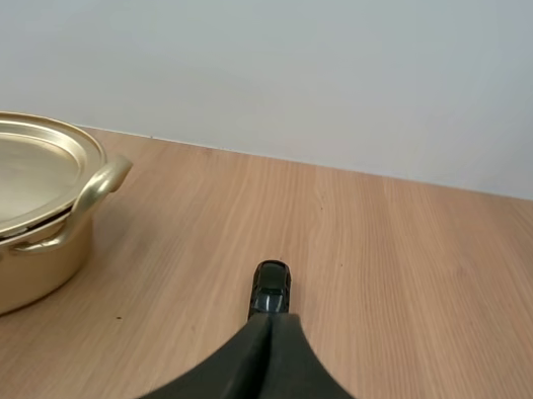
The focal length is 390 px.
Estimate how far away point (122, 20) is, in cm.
39.8
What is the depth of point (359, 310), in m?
0.300
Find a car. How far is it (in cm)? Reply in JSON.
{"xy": [271, 286], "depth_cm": 27.1}
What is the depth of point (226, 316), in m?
0.274
